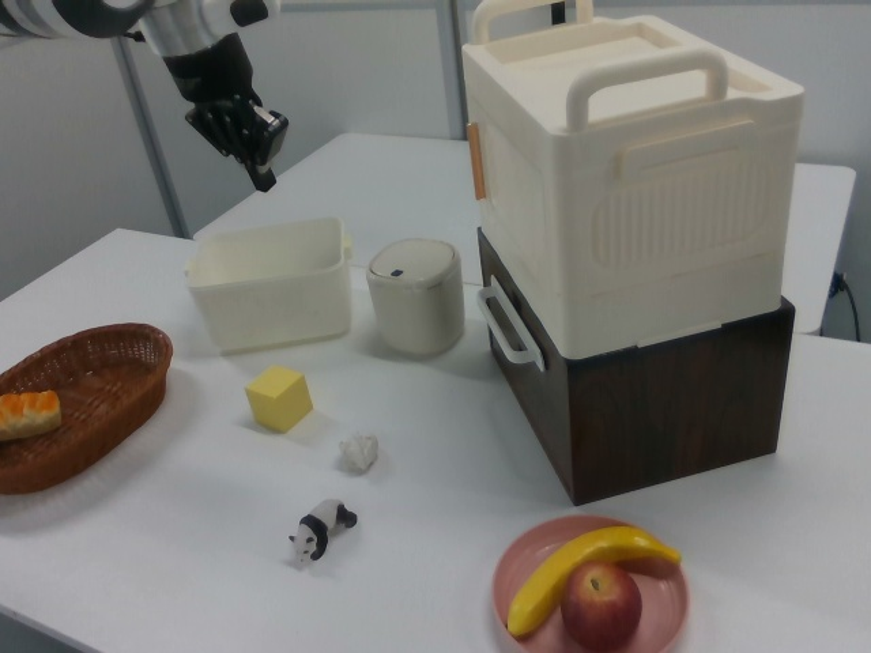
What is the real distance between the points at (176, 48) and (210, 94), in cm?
5.4
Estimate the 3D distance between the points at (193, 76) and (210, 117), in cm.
6.5
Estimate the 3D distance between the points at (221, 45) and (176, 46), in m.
0.05
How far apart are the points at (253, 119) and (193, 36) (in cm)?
10.2
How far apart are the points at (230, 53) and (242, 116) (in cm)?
6.4
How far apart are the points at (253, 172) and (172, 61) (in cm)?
14.5
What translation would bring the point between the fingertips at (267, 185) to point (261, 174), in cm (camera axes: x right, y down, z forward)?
-0.1, -0.8, -2.4
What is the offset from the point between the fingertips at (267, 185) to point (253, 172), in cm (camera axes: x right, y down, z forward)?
-0.9, -1.0, -2.7
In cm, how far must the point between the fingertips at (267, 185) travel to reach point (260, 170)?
3.1
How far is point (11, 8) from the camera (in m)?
0.65
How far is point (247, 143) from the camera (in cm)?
84.4
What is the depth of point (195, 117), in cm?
86.4
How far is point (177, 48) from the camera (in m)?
0.74
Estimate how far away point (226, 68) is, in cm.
77.4
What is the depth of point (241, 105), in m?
0.80
